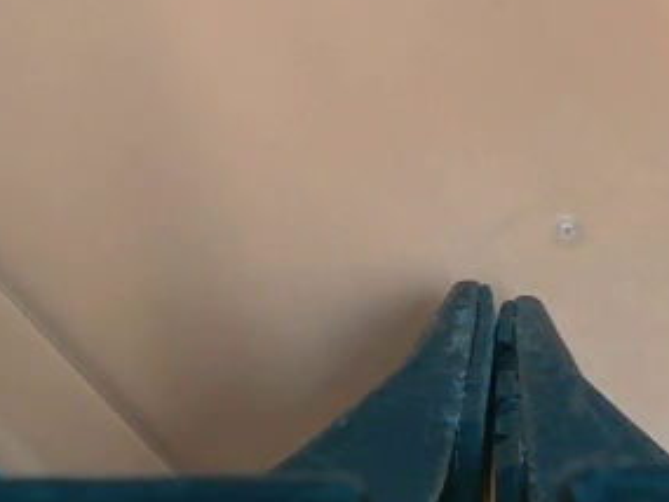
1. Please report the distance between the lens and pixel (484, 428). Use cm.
Roughly 9.6 centimeters from the viewpoint.
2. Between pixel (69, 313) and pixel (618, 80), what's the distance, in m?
Around 0.092 meters, point to point.
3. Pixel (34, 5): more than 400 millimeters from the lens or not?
no
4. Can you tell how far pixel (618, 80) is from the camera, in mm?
Roughly 163 millimeters.
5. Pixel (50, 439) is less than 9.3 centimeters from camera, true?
no
